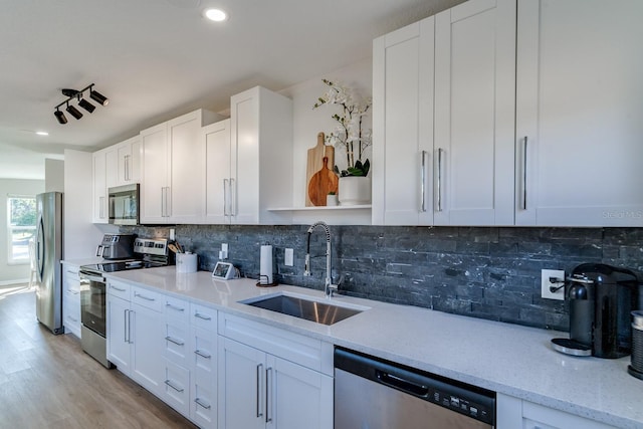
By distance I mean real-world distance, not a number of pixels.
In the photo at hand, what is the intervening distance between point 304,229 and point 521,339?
147cm

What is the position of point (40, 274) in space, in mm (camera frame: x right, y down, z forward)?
(-3762, 808, 4414)

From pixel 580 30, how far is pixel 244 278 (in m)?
2.51

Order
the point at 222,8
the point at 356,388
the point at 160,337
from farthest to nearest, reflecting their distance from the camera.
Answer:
the point at 160,337, the point at 222,8, the point at 356,388

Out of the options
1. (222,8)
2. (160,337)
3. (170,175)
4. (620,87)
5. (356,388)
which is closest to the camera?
(620,87)

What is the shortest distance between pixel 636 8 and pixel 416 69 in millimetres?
746

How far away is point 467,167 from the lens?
1385 millimetres

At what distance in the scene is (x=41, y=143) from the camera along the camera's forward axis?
4.35m

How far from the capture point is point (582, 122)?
1128 millimetres

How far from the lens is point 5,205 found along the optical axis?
7.30 m

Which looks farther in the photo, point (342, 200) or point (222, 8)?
point (342, 200)

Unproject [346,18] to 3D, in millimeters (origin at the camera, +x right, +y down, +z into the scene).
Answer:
(126, -1006, 1692)

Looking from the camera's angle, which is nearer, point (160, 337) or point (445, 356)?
point (445, 356)

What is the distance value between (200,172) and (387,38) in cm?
185

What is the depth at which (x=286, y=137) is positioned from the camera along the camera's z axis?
98.3 inches

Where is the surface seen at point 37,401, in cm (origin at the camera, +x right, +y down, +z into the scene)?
(-224, 148, 260)

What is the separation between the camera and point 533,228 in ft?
4.82

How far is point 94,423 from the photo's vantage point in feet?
7.57

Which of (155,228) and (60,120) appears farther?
(155,228)

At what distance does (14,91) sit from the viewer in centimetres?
260

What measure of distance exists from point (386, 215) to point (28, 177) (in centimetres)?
908

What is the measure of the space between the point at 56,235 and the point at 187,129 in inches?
105

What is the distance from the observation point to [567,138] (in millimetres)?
1155
